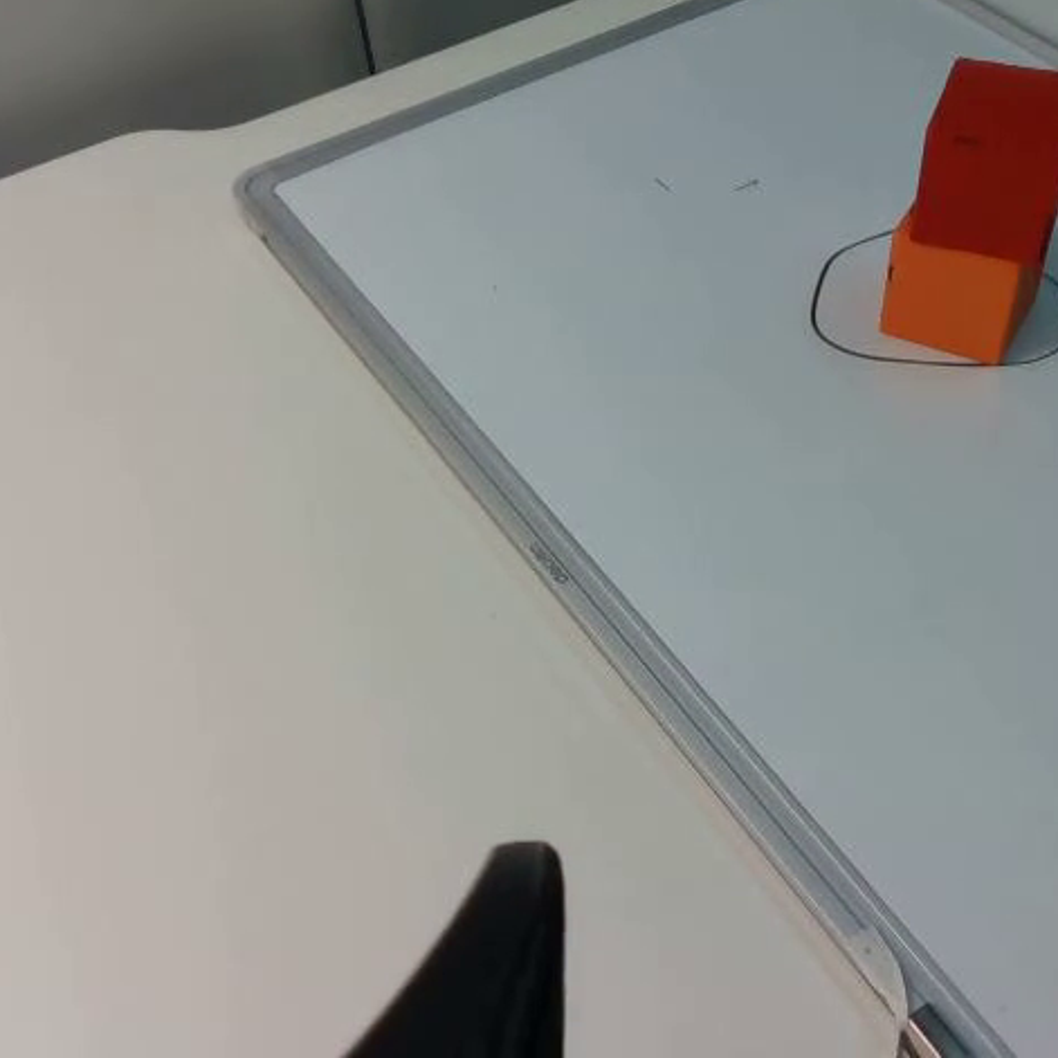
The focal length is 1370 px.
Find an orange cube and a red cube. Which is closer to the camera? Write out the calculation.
Orange cube: pixel (958, 299), depth ~ 53.4 cm
Red cube: pixel (1002, 135), depth ~ 48.5 cm
Compare the depths: 48.5 < 53.4
Closer: red cube
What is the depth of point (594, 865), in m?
0.424
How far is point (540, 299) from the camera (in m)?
0.595
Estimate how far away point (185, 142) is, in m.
0.694
